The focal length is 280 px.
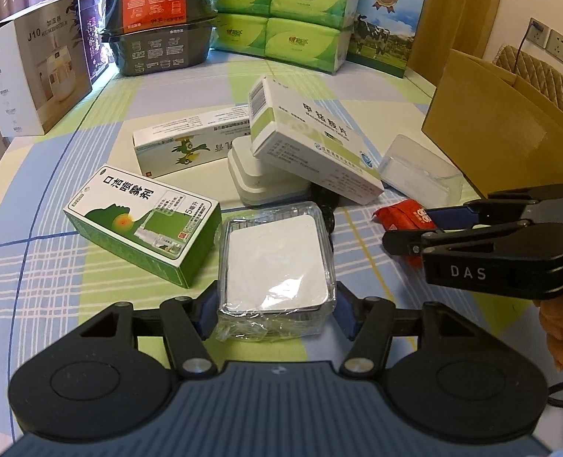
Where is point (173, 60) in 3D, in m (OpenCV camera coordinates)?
(-0.180, -0.279, 0.374)

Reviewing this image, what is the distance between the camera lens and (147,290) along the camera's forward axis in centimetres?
16.8

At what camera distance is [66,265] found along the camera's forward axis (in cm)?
16.8

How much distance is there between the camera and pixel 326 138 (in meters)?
0.194

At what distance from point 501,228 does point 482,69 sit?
0.225 m

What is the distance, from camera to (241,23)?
40.0cm

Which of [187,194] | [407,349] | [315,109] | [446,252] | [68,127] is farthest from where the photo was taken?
[68,127]

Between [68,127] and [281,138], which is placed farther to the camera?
[68,127]

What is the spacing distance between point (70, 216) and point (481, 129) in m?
0.405

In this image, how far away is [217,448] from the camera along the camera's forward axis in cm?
3.7

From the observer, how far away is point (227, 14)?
15.54 inches

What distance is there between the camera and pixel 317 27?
359 mm

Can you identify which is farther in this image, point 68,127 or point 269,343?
point 68,127

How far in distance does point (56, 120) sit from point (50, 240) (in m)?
0.231

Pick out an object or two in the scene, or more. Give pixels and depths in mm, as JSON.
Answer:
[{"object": "plastic-wrapped white box", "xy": [277, 262], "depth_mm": 148}, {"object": "checked tablecloth", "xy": [43, 280], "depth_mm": 155}]

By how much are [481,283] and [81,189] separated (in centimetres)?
26.5

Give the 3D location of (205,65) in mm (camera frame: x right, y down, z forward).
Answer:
(-130, -280, 406)

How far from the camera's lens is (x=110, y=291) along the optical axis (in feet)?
0.534
